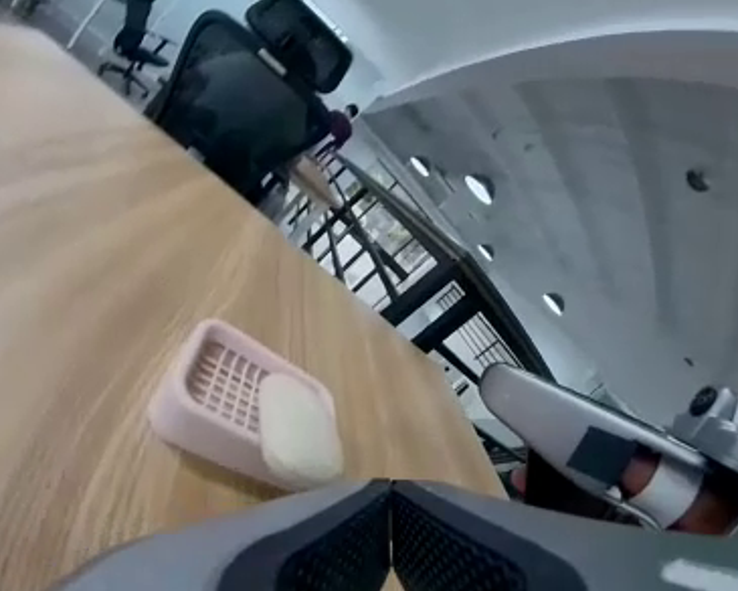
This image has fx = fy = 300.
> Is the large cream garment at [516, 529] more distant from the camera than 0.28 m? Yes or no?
No large cream garment in view, so I can't say.
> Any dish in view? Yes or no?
yes
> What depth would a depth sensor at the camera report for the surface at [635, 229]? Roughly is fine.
3.50 m
